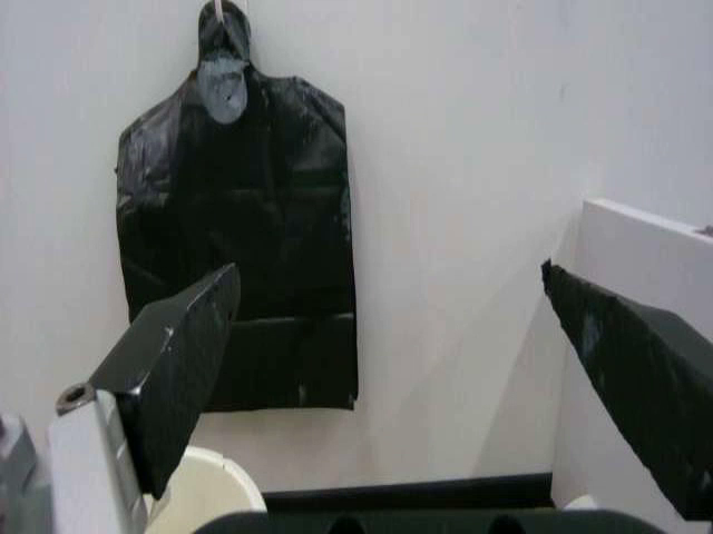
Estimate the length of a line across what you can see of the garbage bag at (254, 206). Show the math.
Physical size: about 30.4 cm
Endpoints: (117, 214), (349, 202)
Size in the image = sqrt((349 - 117)^2 + (214 - 202)^2) = 232 px
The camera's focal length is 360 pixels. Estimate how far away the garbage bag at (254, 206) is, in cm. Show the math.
Depth = focal length * physical size / size in the image = 360 * 30.4 / 232 = 47.2 cm
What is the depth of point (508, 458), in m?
0.628
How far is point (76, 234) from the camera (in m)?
0.524
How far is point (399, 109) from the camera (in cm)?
50.4
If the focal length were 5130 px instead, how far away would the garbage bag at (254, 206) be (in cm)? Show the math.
Depth = focal length * physical size / size in the image = 5130 * 30.4 / 232 = 672.2 cm
